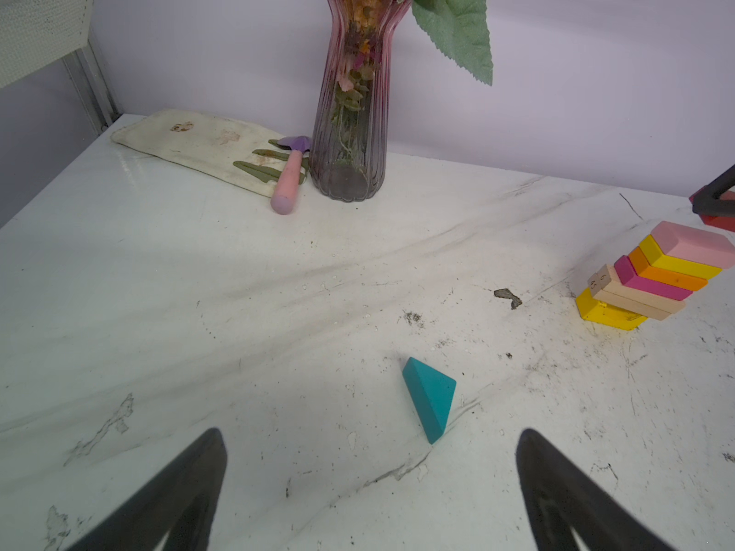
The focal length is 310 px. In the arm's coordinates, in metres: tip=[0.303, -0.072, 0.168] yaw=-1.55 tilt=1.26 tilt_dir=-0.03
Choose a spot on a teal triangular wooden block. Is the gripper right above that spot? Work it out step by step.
Teal triangular wooden block: at (429, 385)
Spot straight below the gripper: (333, 532)
Error right in the image ~ 0.065 m
Error up in the image ~ 0.081 m
Image right, in the arm's axes = (cos(yaw), sin(yaw)) = (cos(-1.55), sin(-1.55)) = (0.021, -1.000)
Image up, in the arm's axes = (-sin(yaw), cos(yaw)) = (1.000, 0.021)
Move = error right * image right + error up * image up = 0.065 * (0.021, -1.000) + 0.081 * (1.000, 0.021) = (0.082, -0.063) m
Target = tip + move = (0.303, -0.072) + (0.082, -0.063) = (0.385, -0.135) m
Length of the move = sqrt(0.082**2 + (-0.063)**2) = 0.103 m
Lined up (within 0.02 m)? 0.103 >= 0.02, so no
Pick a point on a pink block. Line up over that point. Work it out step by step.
Pink block: at (631, 280)
Spot straight below the gripper: (333, 532)
Error right in the image ~ 0.270 m
Error up in the image ~ 0.173 m
Image right, in the arm's axes = (cos(yaw), sin(yaw)) = (cos(-1.55), sin(-1.55)) = (0.021, -1.000)
Image up, in the arm's axes = (-sin(yaw), cos(yaw)) = (1.000, 0.021)
Move = error right * image right + error up * image up = 0.270 * (0.021, -1.000) + 0.173 * (1.000, 0.021) = (0.179, -0.266) m
Target = tip + move = (0.303, -0.072) + (0.179, -0.266) = (0.482, -0.338) m
Length of the move = sqrt(0.179**2 + (-0.266)**2) = 0.321 m
Lined up before moving (within 0.02 m)? 0.321 >= 0.02, so no
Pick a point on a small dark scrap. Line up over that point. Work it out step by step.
Small dark scrap: at (503, 293)
Spot straight below the gripper: (333, 532)
Error right in the image ~ 0.177 m
Error up in the image ~ 0.202 m
Image right, in the arm's axes = (cos(yaw), sin(yaw)) = (cos(-1.55), sin(-1.55)) = (0.021, -1.000)
Image up, in the arm's axes = (-sin(yaw), cos(yaw)) = (1.000, 0.021)
Move = error right * image right + error up * image up = 0.177 * (0.021, -1.000) + 0.202 * (1.000, 0.021) = (0.206, -0.173) m
Target = tip + move = (0.303, -0.072) + (0.206, -0.173) = (0.509, -0.245) m
Length of the move = sqrt(0.206**2 + (-0.173)**2) = 0.269 m
Lined up before moving (within 0.02 m)? 0.269 >= 0.02, so no
